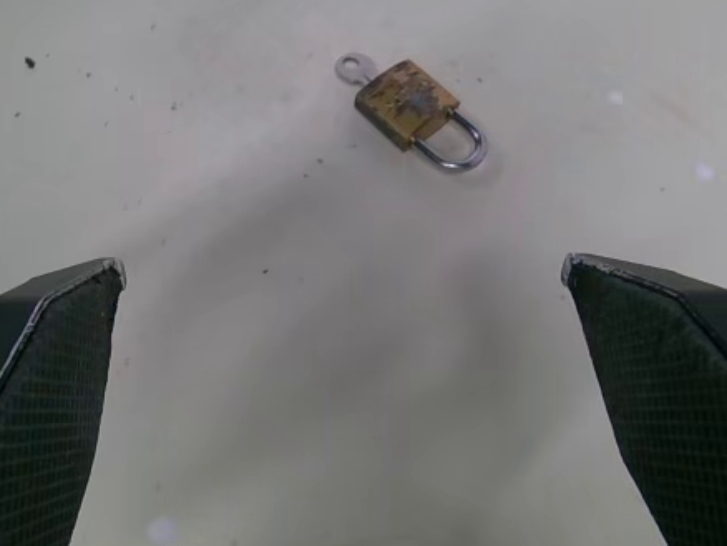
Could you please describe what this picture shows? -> A worn brass-coloured padlock with a key in it lies on a pale, speckled surface, beyond two dark, open gripper fingers.
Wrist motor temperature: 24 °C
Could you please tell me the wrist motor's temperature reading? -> 24 °C
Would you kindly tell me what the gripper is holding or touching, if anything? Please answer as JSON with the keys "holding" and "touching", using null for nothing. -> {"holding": null, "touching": null}
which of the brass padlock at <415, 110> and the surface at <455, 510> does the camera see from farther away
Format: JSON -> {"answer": "brass padlock at <415, 110>"}
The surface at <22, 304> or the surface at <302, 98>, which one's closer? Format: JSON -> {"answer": "surface at <22, 304>"}
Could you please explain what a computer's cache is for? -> A cache keeps frequently used data close at hand so that it can be fetched more quickly.
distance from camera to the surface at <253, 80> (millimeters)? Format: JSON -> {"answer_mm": 202}
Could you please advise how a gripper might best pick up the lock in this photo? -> Grip the body by its sides
